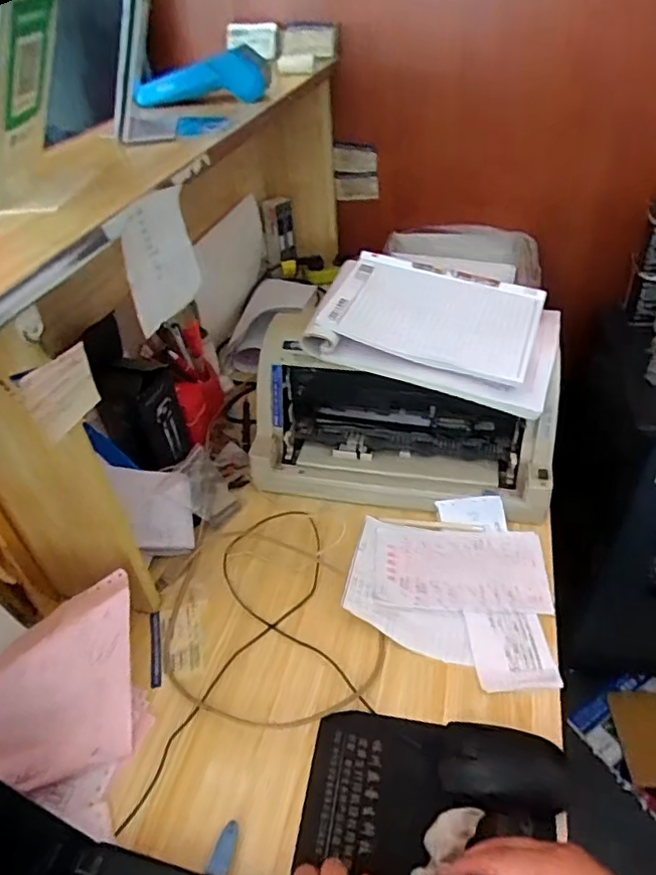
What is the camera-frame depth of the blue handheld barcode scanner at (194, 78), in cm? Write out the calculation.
Edge pixels: (135, 90), (270, 84)
Actual size across the view: about 19.2 cm
Size in pixels = sqrt((270 - 135)^2 + (90 - 84)^2) = 135 px
Focal length: about 570 px
Depth = focal length * actual size / size in pixels = 570 * 19.2 / 135 = 81.1 cm
